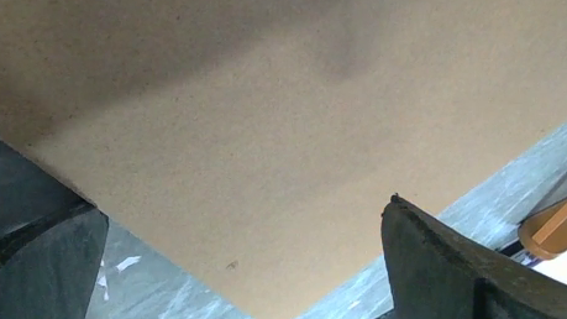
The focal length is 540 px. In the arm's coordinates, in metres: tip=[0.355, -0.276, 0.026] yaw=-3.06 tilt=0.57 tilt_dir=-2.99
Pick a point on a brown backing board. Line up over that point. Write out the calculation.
Brown backing board: at (222, 16)
Where the gripper would land: (209, 164)
Error right in the picture ≈ 0.005 m
Error up in the picture ≈ 0.053 m
Picture right, in the arm's axes = (cos(yaw), sin(yaw)) = (cos(-3.06), sin(-3.06)) = (-0.997, -0.082)
Picture up, in the arm's axes = (-sin(yaw), cos(yaw)) = (0.082, -0.997)
Move = error right * picture right + error up * picture up = 0.005 * (-0.997, -0.082) + 0.053 * (0.082, -0.997) = (-0.001, -0.053) m
Goal = tip + move = (0.355, -0.276) + (-0.001, -0.053) = (0.354, -0.329) m
Distance to move = sqrt((-0.001)^2 + (-0.053)^2) = 0.053 m
Already lined up (within 0.02 m)? 0.053 >= 0.02, so no
